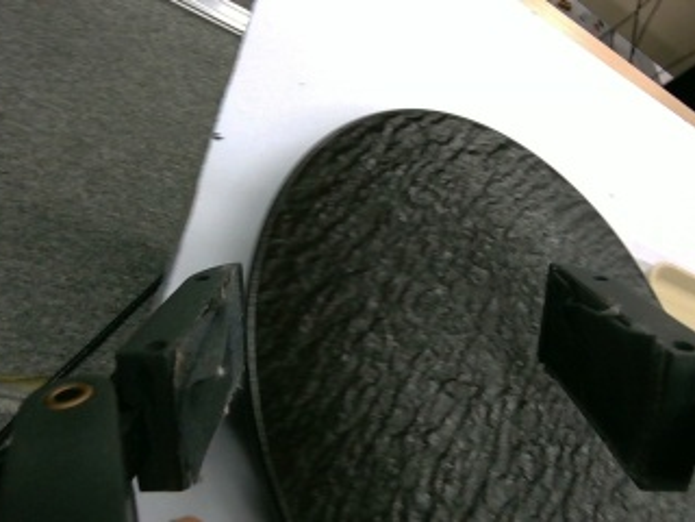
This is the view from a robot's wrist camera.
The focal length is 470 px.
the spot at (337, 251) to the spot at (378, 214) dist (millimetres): 26
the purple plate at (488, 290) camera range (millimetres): purple plate not found
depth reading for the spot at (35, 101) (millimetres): 672
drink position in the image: not visible
